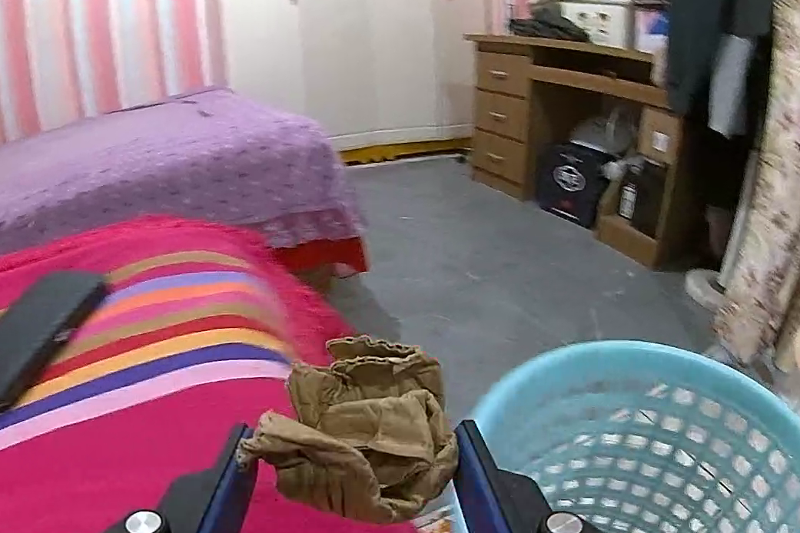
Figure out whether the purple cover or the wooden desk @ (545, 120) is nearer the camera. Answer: The purple cover
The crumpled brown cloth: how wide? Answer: 0.049 m
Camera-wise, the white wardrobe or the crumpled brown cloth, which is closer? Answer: The crumpled brown cloth
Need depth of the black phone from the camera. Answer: 0.282 m
